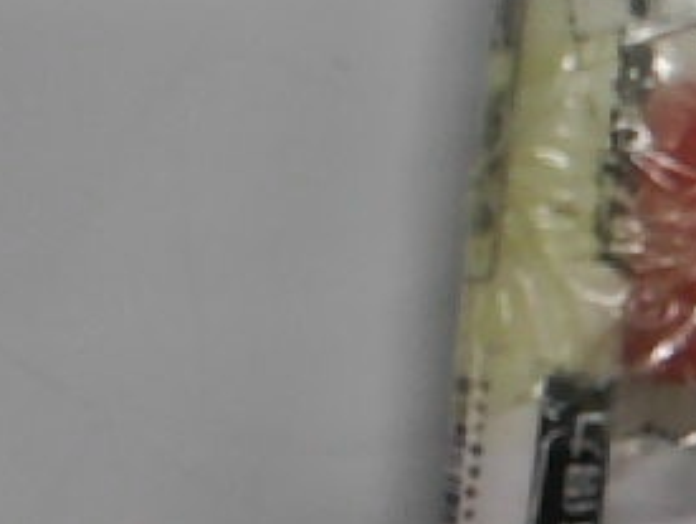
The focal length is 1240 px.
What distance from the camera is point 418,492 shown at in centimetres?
12.5

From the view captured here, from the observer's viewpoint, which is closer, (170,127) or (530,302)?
(530,302)

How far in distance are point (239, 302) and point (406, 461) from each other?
0.024 m

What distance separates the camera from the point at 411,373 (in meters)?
0.126

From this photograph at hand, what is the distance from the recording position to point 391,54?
129 mm

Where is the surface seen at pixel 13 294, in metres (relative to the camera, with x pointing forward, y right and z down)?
(0.134, -0.034, 0.003)

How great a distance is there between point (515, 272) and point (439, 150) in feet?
0.081

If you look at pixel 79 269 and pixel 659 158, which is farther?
pixel 79 269

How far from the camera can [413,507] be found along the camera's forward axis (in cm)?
12.5

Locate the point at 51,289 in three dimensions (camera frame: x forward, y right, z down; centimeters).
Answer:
(13.4, -3.0, 0.3)

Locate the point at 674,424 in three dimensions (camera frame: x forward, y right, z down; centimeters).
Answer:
(11.3, 3.0, 1.5)

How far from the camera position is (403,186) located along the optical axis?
128 millimetres

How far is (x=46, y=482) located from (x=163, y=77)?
4.3cm

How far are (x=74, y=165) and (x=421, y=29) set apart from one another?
38 millimetres

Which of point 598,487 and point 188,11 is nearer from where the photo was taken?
point 598,487

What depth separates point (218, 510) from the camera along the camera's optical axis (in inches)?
5.07

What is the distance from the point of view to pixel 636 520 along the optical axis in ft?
0.397

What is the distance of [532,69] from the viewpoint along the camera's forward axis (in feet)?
0.360

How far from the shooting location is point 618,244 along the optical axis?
0.109m

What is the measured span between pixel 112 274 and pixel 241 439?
0.071 feet
